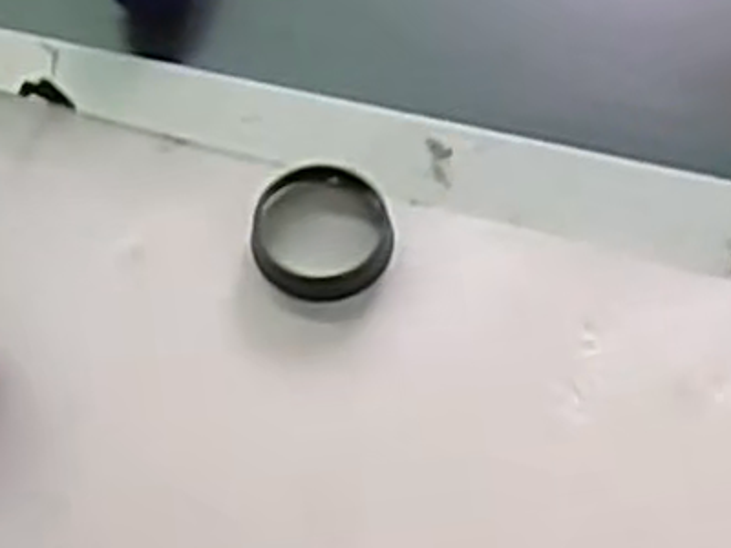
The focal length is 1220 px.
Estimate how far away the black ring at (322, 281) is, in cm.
37.3
